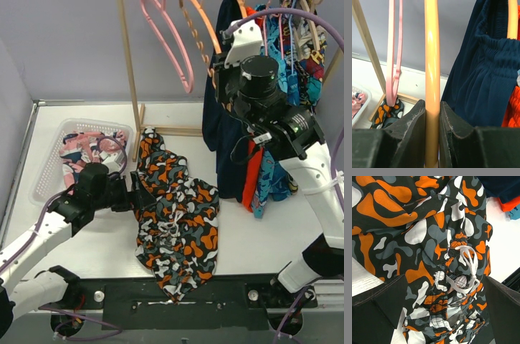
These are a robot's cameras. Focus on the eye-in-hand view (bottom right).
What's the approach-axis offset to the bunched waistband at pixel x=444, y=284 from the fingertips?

Approximately 0.051 metres.

